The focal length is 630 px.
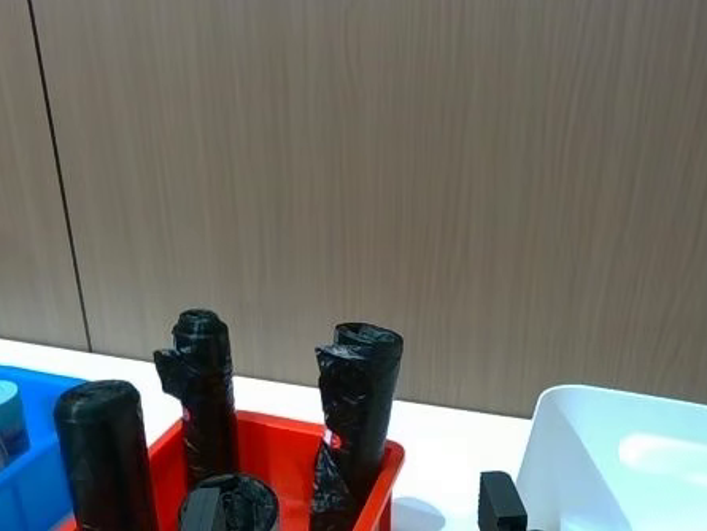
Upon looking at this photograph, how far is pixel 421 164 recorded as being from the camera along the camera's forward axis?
571 mm

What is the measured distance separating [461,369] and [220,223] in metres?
0.287

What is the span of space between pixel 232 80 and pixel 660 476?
1.600 feet

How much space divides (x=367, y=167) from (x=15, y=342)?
522 mm

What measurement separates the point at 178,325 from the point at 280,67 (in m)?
0.271

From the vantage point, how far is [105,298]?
721 millimetres

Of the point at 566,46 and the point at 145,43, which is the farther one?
the point at 145,43

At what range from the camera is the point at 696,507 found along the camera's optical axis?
42.3 centimetres

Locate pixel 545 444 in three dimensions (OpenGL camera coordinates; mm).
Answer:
(133, -124, -429)

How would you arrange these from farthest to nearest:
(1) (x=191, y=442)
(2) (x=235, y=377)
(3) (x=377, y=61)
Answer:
(2) (x=235, y=377), (3) (x=377, y=61), (1) (x=191, y=442)

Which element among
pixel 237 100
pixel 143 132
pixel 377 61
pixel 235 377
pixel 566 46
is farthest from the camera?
pixel 235 377

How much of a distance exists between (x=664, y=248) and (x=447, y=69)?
0.238 metres

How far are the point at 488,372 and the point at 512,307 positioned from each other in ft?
0.238

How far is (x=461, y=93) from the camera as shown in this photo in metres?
0.543

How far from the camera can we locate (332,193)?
0.603 meters

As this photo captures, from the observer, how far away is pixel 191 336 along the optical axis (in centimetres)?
42.9

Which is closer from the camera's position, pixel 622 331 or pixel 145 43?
pixel 622 331

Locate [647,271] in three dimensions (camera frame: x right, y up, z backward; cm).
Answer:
(25.2, -0.5, -54.3)

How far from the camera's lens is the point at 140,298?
70.6cm

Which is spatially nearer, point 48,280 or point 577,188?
point 577,188

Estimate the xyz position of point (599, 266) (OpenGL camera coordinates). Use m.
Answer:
(0.215, -0.001, -0.553)

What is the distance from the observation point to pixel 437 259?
59.4 centimetres

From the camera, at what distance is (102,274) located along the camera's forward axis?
71.2cm
